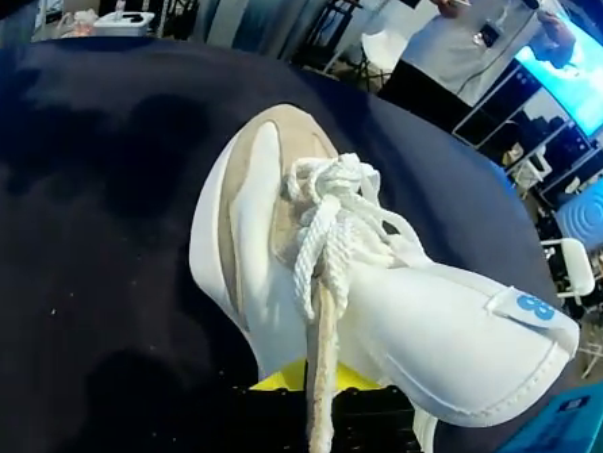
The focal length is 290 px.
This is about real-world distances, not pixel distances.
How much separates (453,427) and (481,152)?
358.8cm

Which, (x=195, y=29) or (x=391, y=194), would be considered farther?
(x=195, y=29)

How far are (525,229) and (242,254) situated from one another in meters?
0.751

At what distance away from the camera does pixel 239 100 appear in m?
0.346

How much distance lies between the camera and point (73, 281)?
161 millimetres

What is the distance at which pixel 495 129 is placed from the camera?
8.142 ft

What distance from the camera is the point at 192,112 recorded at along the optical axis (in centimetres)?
30.1

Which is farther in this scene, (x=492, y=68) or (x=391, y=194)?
(x=492, y=68)

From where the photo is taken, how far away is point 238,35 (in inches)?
24.86

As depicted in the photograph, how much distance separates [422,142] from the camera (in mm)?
511

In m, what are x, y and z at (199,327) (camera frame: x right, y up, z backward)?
(-0.075, -0.071, -0.188)

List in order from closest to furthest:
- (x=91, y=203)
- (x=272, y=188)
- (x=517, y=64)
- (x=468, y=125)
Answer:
(x=272, y=188), (x=91, y=203), (x=517, y=64), (x=468, y=125)

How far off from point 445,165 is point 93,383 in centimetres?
61.0

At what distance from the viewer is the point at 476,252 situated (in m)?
0.393

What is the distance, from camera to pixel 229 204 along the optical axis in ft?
0.477

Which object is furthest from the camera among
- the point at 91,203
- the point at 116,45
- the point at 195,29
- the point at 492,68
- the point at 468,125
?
the point at 468,125

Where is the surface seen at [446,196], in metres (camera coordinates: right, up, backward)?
(0.244, 0.054, -0.438)

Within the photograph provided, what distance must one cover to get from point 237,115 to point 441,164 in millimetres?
388

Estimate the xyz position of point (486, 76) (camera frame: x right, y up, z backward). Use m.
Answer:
(0.696, 0.605, -0.827)

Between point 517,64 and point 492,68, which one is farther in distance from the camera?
point 517,64

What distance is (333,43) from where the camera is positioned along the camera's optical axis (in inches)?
91.34

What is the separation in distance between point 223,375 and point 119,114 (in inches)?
11.37

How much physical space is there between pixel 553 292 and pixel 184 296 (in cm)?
78.8
